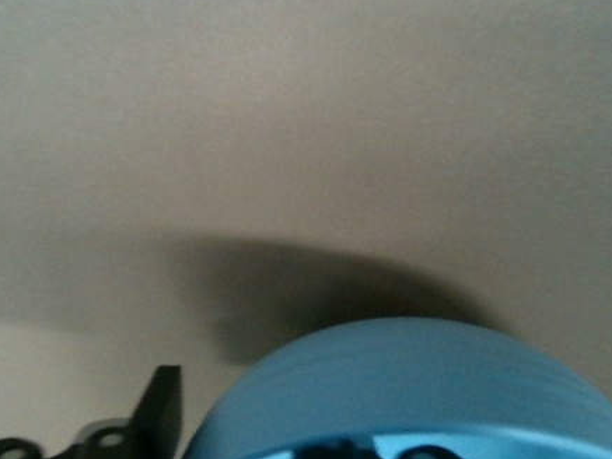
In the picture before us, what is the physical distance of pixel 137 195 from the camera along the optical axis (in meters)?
0.147

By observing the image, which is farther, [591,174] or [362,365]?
[591,174]

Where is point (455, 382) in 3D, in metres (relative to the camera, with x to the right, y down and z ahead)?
(0.030, 0.031, 0.113)

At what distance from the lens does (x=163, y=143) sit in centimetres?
13.8

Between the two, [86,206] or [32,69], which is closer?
[32,69]

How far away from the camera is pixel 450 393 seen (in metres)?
0.110

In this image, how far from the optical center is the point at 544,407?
0.112 metres

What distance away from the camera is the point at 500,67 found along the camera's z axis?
0.406 feet

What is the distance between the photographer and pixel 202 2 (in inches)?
4.60

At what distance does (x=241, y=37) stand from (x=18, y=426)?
0.607 feet

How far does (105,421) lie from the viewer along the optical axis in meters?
0.208

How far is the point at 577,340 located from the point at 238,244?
107mm

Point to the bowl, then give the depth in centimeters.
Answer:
(432, 384), 11.2 centimeters

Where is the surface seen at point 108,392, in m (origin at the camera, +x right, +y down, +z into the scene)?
(-0.073, 0.061, 0.198)

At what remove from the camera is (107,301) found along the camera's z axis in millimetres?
171

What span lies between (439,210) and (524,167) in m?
0.023

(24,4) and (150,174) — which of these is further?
(150,174)

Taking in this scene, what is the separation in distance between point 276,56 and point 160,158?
0.136 feet
